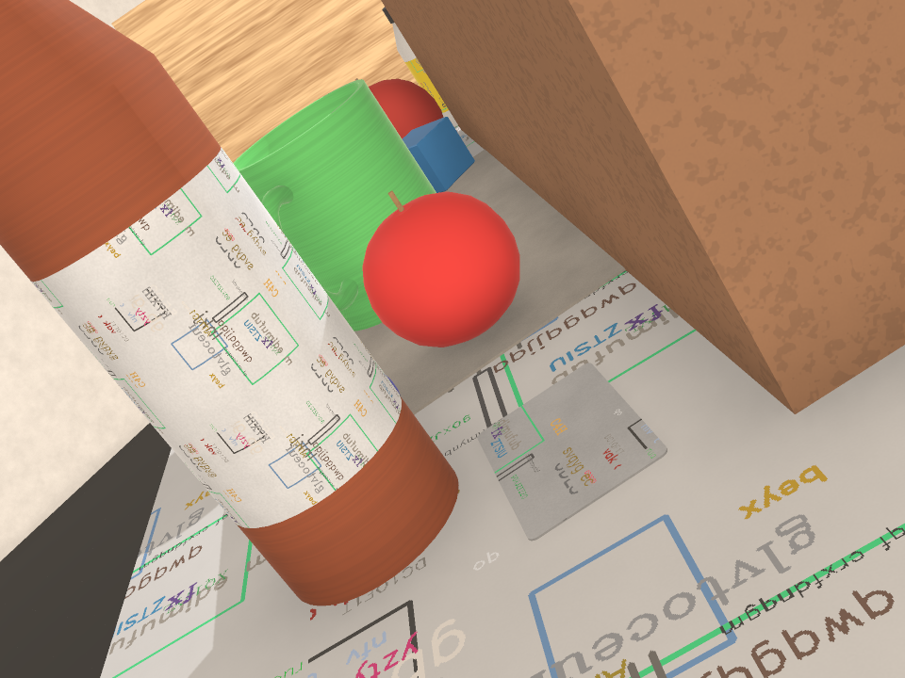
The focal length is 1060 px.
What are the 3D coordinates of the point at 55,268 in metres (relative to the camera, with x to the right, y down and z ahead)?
(-0.122, -0.021, 0.326)

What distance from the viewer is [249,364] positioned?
1.117ft

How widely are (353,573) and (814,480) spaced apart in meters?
0.160

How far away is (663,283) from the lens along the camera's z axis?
1.322 ft

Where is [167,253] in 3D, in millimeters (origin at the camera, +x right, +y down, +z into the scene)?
(-87, -26, 325)

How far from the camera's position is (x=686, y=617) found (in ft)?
0.913

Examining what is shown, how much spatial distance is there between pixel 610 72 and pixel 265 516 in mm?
188

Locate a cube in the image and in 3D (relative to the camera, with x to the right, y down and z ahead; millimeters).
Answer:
(439, 153), at (-9, -130, 744)

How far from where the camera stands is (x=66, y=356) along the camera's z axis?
362.2 cm

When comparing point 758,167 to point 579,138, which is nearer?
point 758,167

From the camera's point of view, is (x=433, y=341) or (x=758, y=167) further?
(x=433, y=341)

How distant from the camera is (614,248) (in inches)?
18.39

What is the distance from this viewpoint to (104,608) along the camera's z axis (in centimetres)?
268.6

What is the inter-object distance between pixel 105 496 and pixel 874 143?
11.089 ft

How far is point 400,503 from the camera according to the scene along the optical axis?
37.1 cm

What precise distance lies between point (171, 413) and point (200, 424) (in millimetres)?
10

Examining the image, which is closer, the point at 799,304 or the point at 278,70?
the point at 799,304

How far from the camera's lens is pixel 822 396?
0.322 meters
